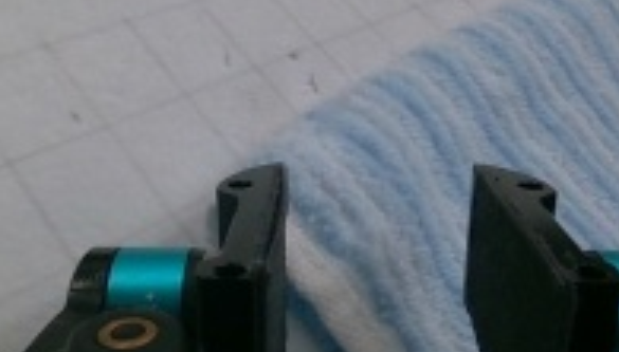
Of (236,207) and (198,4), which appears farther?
(198,4)

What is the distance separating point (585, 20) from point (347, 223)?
0.127 m

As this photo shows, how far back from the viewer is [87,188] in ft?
0.421

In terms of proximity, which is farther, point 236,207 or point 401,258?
point 401,258

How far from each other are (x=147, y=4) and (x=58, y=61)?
0.029 m

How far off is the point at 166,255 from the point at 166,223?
0.159ft

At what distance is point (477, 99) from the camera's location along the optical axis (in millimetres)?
176

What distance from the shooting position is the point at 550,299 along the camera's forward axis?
7.7 cm

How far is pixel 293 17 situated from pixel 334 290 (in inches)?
3.10

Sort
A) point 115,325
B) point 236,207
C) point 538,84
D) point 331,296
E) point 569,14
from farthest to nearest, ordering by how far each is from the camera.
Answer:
point 569,14
point 538,84
point 331,296
point 236,207
point 115,325

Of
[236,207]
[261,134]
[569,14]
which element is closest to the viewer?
[236,207]

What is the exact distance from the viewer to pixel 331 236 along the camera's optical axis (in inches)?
5.11

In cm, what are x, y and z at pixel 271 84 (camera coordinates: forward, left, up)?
(16.0, 0.9, 2.1)

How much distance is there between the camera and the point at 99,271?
0.080 metres

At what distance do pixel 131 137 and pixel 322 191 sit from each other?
0.040 metres

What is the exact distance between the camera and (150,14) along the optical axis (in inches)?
6.34

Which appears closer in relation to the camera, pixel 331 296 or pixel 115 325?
pixel 115 325

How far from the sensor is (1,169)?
4.92 inches

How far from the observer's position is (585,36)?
21.1cm

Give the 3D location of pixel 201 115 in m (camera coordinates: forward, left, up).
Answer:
(0.147, 0.023, 0.013)

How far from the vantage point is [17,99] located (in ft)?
0.443

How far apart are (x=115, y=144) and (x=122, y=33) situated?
32mm

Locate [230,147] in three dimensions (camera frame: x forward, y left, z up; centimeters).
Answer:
(14.5, 1.7, 0.6)
